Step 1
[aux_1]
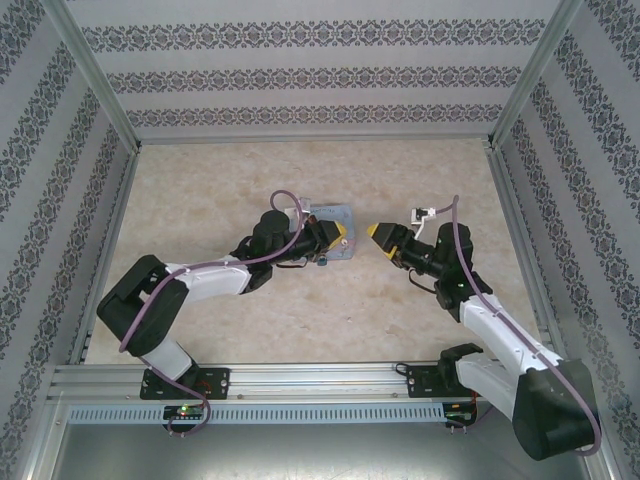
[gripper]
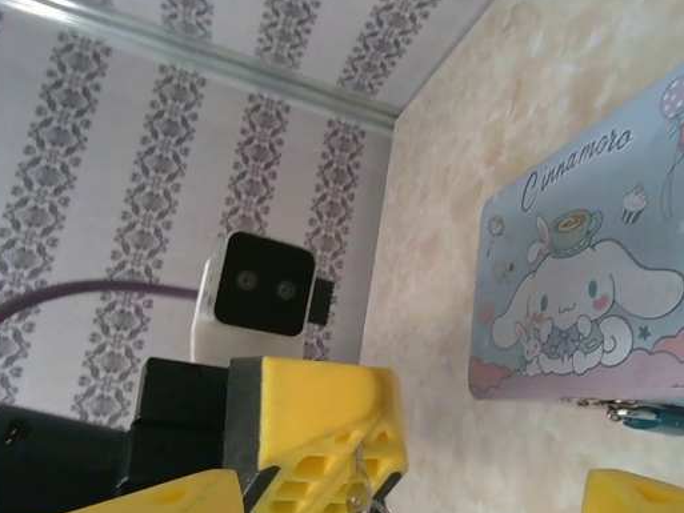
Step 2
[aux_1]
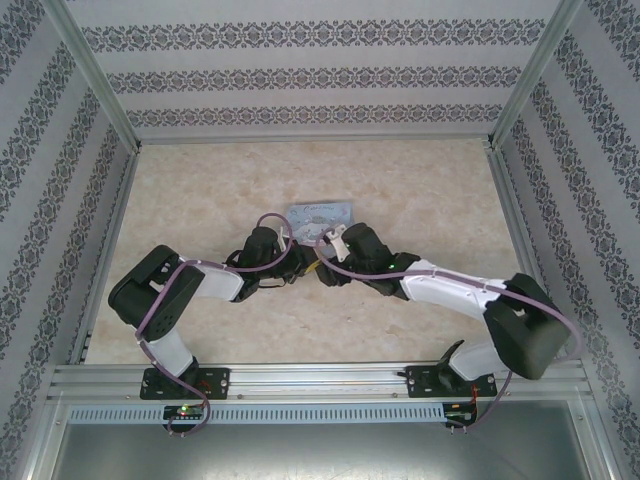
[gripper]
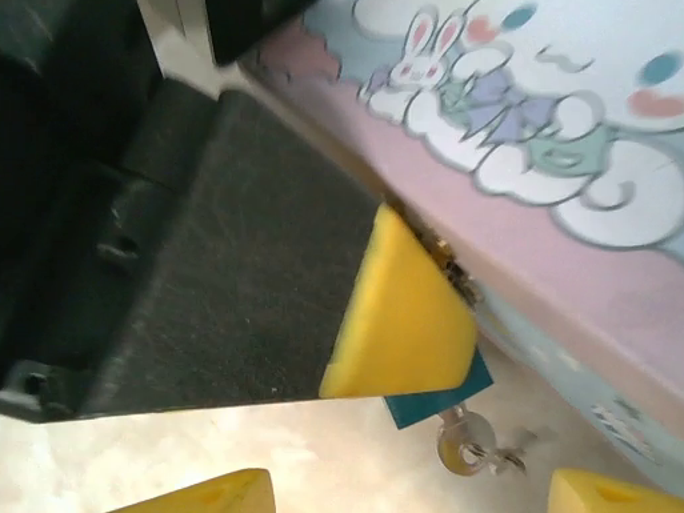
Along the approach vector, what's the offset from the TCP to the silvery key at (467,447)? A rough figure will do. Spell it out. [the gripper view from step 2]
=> twenty-four millimetres
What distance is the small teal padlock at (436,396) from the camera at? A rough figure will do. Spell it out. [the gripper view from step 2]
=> one hundred twelve millimetres
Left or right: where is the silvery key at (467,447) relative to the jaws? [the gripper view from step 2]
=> right
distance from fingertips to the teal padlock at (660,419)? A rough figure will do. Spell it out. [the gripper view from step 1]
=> one hundred ninety-one millimetres
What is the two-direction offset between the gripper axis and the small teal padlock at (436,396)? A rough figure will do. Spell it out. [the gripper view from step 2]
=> right by five millimetres, up by five millimetres
